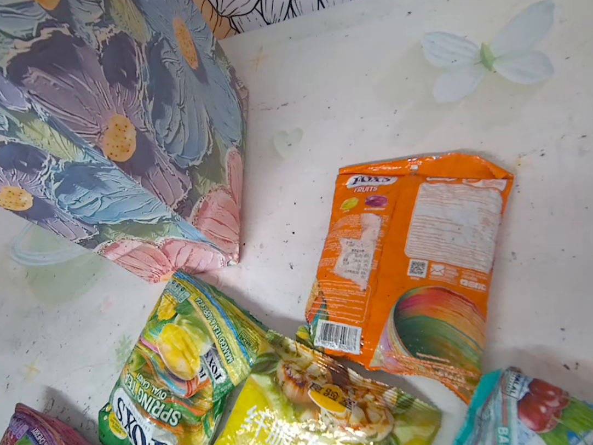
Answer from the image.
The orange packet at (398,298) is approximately 115 millimetres in width.
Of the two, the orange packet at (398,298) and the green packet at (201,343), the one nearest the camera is the orange packet.
